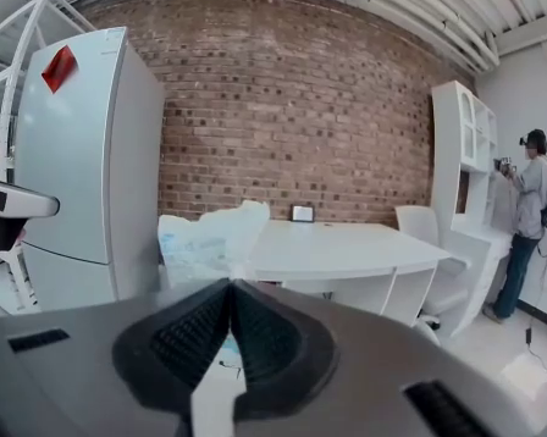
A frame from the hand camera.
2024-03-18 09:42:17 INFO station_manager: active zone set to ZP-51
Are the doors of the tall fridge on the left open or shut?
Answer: Shut
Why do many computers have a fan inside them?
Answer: The fan moves air to carry heat away from parts such as the processor.
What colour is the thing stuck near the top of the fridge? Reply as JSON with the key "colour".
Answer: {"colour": "red"}
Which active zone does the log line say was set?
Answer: The active zone was set to ZP-51.
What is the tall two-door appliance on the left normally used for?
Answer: Keeping food cold
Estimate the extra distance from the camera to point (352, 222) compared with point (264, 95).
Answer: Point (352, 222) is 14.4 inches farther back.
